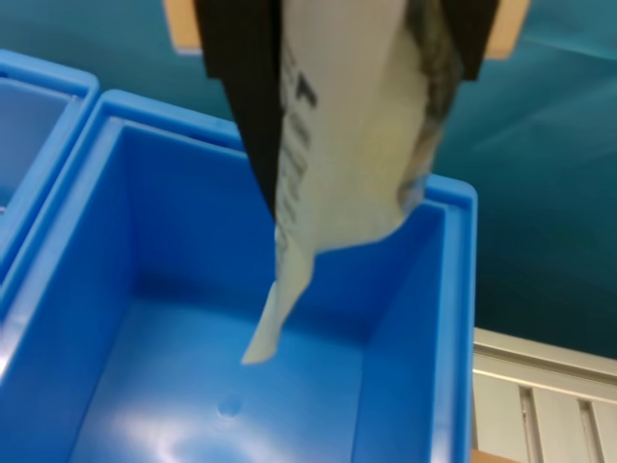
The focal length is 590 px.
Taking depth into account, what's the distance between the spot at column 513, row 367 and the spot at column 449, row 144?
152 millimeters
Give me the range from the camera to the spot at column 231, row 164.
232 millimeters
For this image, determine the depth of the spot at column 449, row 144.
403 millimeters
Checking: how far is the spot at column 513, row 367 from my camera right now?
382 millimeters
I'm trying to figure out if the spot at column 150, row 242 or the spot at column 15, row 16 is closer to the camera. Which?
The spot at column 150, row 242
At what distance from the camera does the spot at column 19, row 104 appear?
229 millimeters
